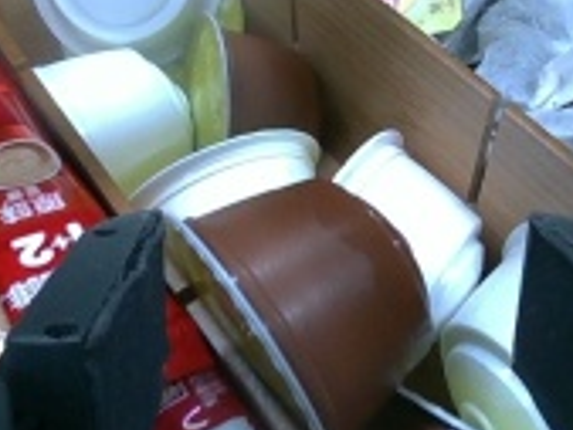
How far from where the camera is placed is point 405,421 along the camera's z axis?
127 mm

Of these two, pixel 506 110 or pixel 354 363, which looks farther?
pixel 506 110

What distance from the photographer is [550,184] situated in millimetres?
142

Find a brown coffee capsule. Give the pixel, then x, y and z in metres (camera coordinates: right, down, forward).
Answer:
(317,306), at (0.004, 0.013, 0.106)

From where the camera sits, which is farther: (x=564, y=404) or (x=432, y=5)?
(x=432, y=5)

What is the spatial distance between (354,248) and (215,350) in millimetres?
28

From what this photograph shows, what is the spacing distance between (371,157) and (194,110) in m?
0.054

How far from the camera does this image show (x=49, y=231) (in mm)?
122

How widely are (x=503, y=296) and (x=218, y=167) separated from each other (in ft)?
0.212

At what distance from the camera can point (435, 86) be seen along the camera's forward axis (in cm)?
15.8

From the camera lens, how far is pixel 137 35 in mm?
188

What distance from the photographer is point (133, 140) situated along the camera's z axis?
0.177m

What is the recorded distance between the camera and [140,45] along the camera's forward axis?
190 mm

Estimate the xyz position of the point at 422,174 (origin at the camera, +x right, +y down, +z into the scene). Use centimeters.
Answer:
(3.0, -0.9, 16.4)

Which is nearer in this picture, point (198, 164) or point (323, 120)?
point (198, 164)

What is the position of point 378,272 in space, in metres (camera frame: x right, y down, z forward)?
(0.014, 0.009, 0.115)

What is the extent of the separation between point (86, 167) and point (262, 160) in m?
0.040

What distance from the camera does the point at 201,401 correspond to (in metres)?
0.113
